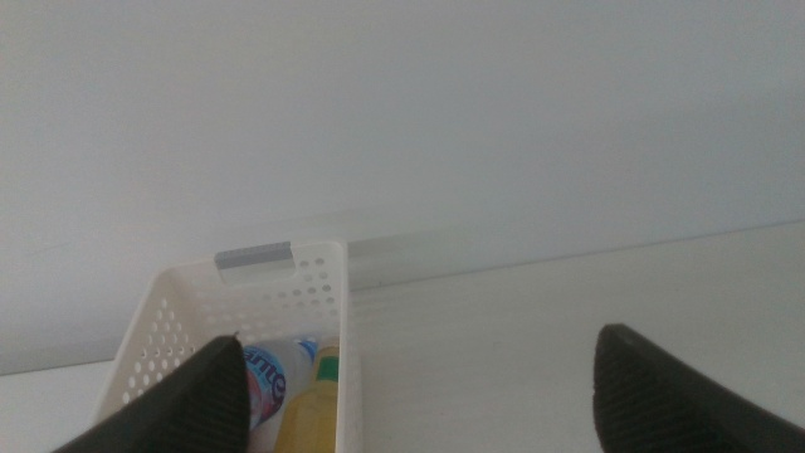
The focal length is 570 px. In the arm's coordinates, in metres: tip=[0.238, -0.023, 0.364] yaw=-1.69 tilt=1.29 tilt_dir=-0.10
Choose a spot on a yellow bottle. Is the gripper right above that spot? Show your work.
Yellow bottle: at (315, 409)
Where the gripper would land: below the image
Offset right in the image: about -0.115 m
Offset up in the image: about 0.235 m
Image right, in the arm's axes = (cos(yaw), sin(yaw)) = (cos(-1.69), sin(-1.69)) = (-0.119, -0.993)
Image up, in the arm's axes = (-sin(yaw), cos(yaw)) = (0.993, -0.119)
Move = offset right * image right + offset up * image up = -0.115 * (-0.119, -0.993) + 0.235 * (0.993, -0.119) = (0.247, 0.086) m
New position = tip + move = (0.238, -0.023) + (0.247, 0.086) = (0.485, 0.063) m
Length of the move = sqrt(0.247^2 + 0.086^2) = 0.262 m
Lined up (within 0.02 m)? 0.262 >= 0.02, so no
